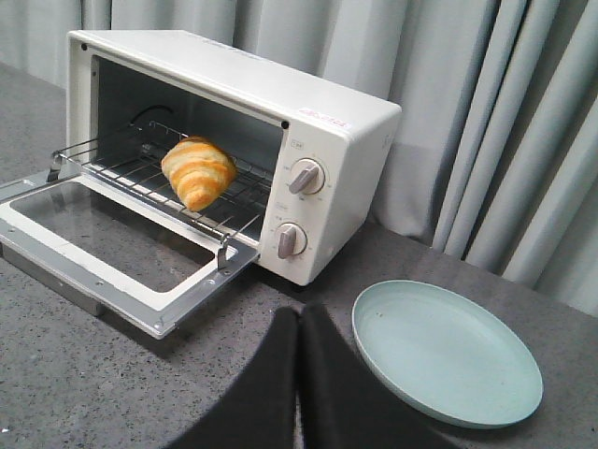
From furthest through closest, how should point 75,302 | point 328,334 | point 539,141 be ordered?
point 539,141, point 75,302, point 328,334

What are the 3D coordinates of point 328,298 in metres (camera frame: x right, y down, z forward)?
(0.030, 0.099, 0.541)

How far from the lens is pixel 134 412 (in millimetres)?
356

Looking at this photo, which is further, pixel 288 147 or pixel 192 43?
pixel 192 43

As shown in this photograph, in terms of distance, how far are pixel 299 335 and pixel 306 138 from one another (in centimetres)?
36.8

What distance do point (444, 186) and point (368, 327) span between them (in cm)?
30.6

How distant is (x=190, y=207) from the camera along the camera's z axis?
49.5cm

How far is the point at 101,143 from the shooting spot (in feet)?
2.00

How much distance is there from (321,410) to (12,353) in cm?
39.7

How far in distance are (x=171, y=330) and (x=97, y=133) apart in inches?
12.67

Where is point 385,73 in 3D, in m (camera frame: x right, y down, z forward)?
(0.125, -0.212, 0.691)

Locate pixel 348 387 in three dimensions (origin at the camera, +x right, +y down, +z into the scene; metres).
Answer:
(0.008, 0.028, 0.076)

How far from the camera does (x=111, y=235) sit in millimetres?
543

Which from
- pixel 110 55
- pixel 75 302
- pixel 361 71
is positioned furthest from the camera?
pixel 361 71

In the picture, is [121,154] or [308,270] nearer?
[308,270]

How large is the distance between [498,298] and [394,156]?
0.26 m

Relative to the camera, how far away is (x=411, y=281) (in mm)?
621

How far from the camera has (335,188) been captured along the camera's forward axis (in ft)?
1.48

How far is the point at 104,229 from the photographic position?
55.1 cm

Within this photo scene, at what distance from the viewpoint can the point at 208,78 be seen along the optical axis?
19.26 inches

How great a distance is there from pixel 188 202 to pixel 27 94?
0.58 m

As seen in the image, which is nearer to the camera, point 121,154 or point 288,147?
point 288,147

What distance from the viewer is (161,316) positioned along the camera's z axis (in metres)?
0.41
